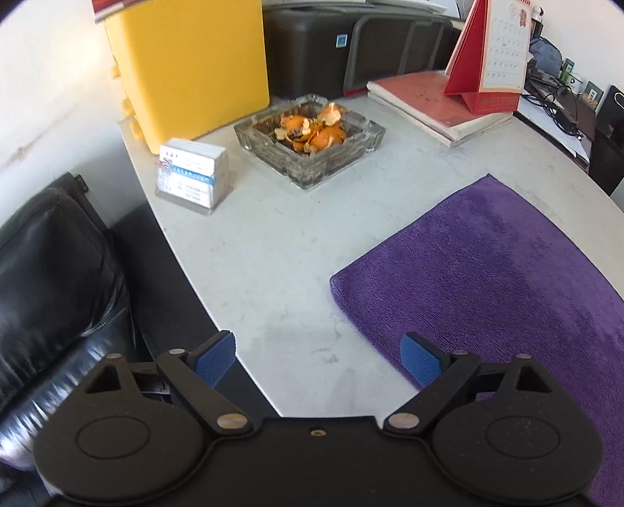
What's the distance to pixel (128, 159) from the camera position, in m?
0.50
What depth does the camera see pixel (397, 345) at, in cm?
22
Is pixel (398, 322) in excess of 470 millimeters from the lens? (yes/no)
No
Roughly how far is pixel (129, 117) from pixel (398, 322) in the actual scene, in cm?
58
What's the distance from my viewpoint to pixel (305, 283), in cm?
26
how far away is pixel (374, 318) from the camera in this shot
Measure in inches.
9
